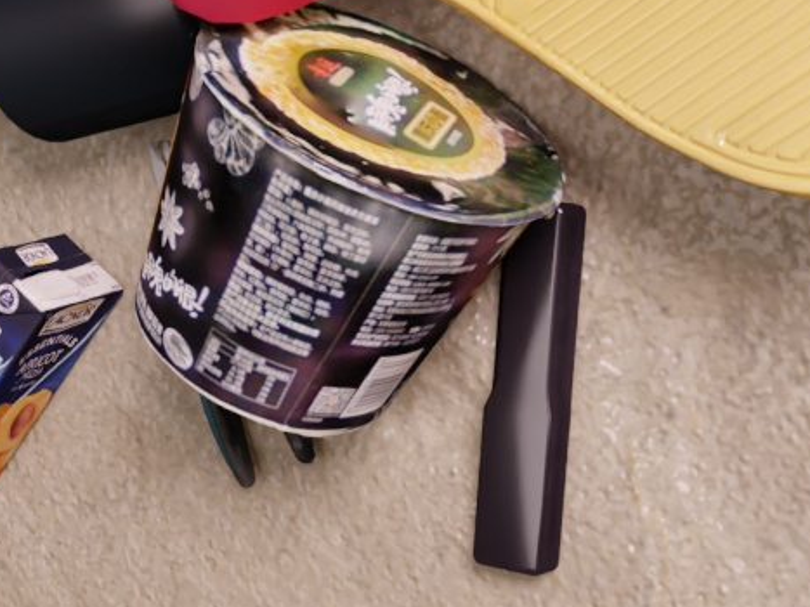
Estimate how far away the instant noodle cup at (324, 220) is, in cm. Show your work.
Endpoints: (450, 56), (174, 373)
Real span ≈ 14.9 cm
Apparent span = √((450 − 174)² + (373 − 56)²) = 420 px
Focal length ≈ 1590 px
Depth = focal length × real span ÷ apparent span = 1590 × 14.9 ÷ 420 = 56.4 cm
